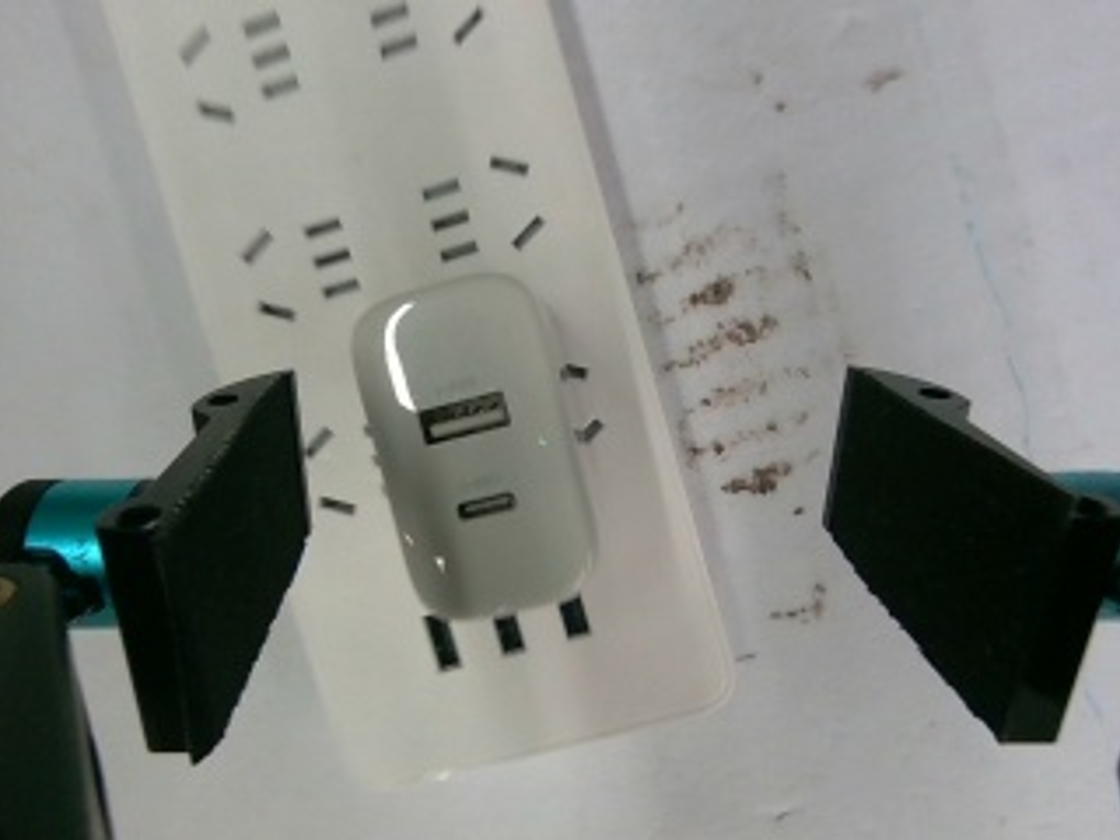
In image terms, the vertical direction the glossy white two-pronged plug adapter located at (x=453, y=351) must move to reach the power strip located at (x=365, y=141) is up.
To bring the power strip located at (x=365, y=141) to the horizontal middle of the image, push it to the right.
